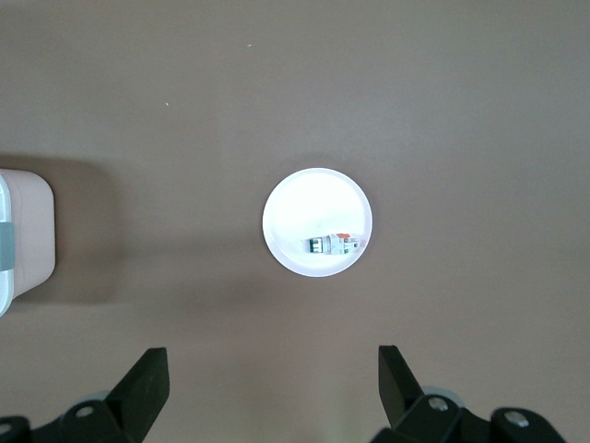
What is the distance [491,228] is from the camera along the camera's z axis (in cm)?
62.3

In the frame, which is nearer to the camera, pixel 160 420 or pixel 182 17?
pixel 182 17

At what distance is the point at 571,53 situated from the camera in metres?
0.588

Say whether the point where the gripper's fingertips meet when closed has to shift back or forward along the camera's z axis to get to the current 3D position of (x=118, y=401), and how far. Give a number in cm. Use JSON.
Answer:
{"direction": "back", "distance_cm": 5.0}

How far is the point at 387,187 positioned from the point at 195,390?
1.659 ft

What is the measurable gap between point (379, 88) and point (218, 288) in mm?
440

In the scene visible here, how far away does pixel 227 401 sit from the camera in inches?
25.87

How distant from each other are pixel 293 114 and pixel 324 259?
0.822ft

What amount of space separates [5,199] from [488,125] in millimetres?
734

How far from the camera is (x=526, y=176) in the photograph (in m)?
0.612

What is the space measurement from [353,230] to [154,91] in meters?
0.408

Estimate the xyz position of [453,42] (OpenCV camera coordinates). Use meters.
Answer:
(0.259, -0.298, 0.586)

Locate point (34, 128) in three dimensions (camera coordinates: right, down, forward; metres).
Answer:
(-0.444, -0.159, 0.598)

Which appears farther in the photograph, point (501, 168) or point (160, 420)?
point (160, 420)

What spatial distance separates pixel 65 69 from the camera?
0.587m

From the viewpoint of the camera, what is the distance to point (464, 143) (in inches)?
23.83

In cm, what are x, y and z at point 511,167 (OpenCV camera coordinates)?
(36.9, -9.5, 61.0)

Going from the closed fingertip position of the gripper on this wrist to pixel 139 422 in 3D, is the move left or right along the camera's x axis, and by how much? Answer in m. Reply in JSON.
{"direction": "left", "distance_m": 0.044}

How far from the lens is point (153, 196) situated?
2.010 ft

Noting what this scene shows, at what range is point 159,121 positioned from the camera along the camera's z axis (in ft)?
1.963

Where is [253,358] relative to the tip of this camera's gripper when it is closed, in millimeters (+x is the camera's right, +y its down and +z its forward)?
(-67, 187, 483)

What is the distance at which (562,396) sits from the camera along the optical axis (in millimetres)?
660

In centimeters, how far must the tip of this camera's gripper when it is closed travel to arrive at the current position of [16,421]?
9.4

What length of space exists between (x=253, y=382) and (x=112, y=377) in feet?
0.857
